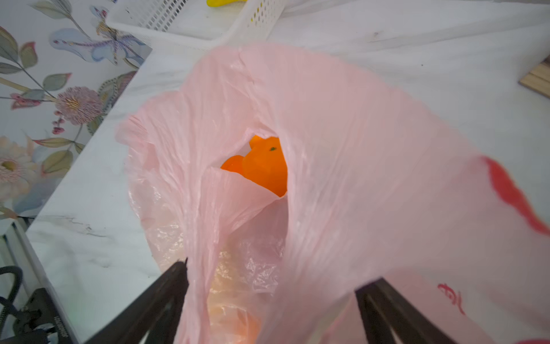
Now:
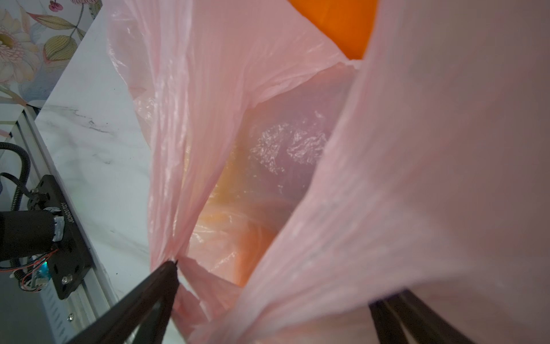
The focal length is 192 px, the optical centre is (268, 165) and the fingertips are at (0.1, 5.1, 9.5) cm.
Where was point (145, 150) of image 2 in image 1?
[145, 251]
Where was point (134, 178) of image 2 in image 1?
[133, 277]
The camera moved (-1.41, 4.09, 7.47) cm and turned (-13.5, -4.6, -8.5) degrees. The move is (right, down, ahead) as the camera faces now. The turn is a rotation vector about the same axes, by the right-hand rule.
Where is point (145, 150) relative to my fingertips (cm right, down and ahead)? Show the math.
Match in image 1: (145, 251)
Lens distortion: small, but non-square pixels can throw off triangulation
Depth by eye ≈ 27.5 cm
Right of the camera = (x - centre x) * depth / focal length = (145 - 268) * 27.5 / 192 = -17.6 cm
Down from the camera = (y - centre y) * depth / focal length = (150 - 165) * 27.5 / 192 = -2.1 cm
Offset = (right, down, depth) - fingertips = (-17.6, -2.1, 27.5) - (0.1, 5.1, 9.5) = (-17.7, -7.2, 18.0) cm
Would closing now pinch that exact spot? no
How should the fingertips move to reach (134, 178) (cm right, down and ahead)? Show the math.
Match in image 1: (133, 277)
Lens distortion: small, but non-square pixels can throw off triangulation
Depth by eye ≈ 27.5 cm
Right of the camera ≈ -19.3 cm
Down from the camera ≈ 1.7 cm
Offset = (right, down, depth) - fingertips = (-19.3, 1.7, 27.5) - (0.1, 5.1, 9.5) = (-19.4, -3.4, 18.0) cm
Would closing now pinch that exact spot? no
